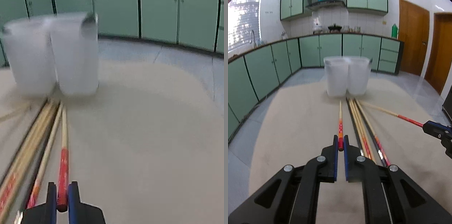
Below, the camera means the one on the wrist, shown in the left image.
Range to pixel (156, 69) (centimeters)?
44.9 cm.
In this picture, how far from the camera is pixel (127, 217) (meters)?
0.195 m.
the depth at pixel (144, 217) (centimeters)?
19.5 cm.
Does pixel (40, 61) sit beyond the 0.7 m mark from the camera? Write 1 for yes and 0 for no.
0
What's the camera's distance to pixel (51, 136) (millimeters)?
280 mm.
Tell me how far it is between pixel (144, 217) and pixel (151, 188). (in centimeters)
3.5 cm.
